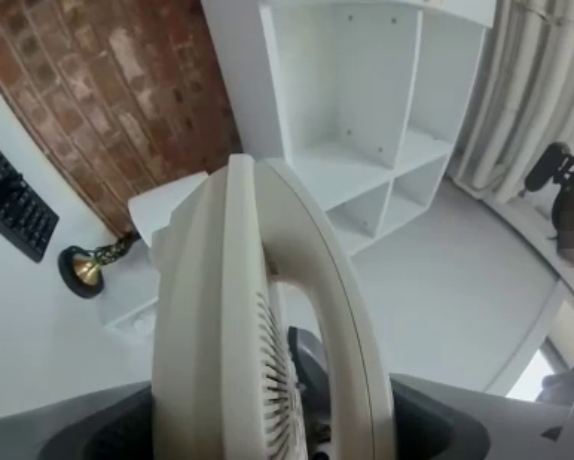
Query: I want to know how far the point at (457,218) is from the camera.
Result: From the viewpoint of this photo, the point at (457,218) is 1.276 metres away.
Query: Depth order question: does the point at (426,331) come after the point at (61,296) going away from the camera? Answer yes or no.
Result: yes
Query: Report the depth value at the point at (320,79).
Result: The camera sees the point at (320,79) at a depth of 0.587 metres.
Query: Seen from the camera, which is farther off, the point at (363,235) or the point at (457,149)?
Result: Of the point at (363,235) and the point at (457,149), the more remote from the camera is the point at (457,149).
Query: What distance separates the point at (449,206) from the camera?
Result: The z-distance from the camera to the point at (449,206) is 1.345 metres.
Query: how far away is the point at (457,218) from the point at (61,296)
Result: The actual distance between the point at (61,296) and the point at (457,218) is close to 1.807 metres.
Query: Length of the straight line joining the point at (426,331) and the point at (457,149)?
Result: The Euclidean distance from the point at (426,331) to the point at (457,149) measures 1.125 metres.
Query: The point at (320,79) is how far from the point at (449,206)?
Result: From the point at (449,206) to the point at (320,79) it is 1.249 metres.
